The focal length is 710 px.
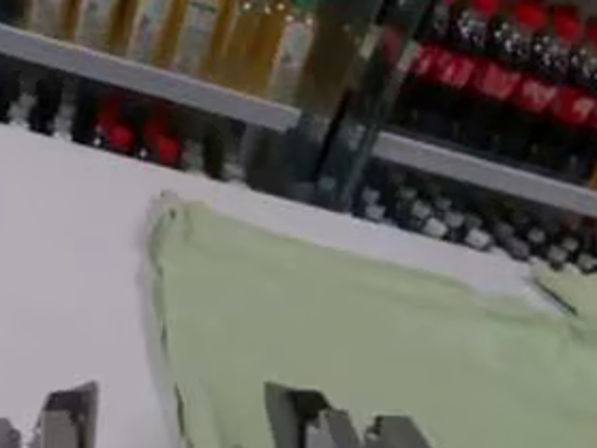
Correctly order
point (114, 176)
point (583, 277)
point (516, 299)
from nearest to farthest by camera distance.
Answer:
point (114, 176), point (516, 299), point (583, 277)

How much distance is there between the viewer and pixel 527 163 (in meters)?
1.26

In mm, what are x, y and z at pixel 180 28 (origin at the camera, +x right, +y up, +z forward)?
(-172, 282, 1016)

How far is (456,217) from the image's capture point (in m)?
1.33

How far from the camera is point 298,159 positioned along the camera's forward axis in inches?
42.58

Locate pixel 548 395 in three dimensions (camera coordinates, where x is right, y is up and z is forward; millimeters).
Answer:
(145, -103, 461)

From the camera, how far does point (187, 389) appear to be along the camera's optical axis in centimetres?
32.4

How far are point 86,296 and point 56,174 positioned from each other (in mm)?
134

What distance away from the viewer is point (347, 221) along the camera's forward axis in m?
0.58

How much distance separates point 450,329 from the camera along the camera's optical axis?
0.48 metres

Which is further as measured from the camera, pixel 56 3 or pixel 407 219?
pixel 407 219

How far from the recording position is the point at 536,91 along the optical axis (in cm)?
120.1

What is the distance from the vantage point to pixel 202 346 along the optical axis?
0.36 meters

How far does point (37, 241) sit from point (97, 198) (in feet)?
0.25

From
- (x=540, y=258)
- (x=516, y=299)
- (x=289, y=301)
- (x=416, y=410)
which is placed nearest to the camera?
(x=416, y=410)

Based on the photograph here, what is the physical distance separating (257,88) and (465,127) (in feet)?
1.14

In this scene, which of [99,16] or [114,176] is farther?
[99,16]

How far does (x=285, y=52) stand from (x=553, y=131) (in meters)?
0.47

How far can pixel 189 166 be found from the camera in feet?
3.75

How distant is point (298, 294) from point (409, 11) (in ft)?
2.06

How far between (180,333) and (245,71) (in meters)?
0.77

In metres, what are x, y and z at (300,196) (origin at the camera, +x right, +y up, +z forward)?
(-0.002, 0.041, 1.073)
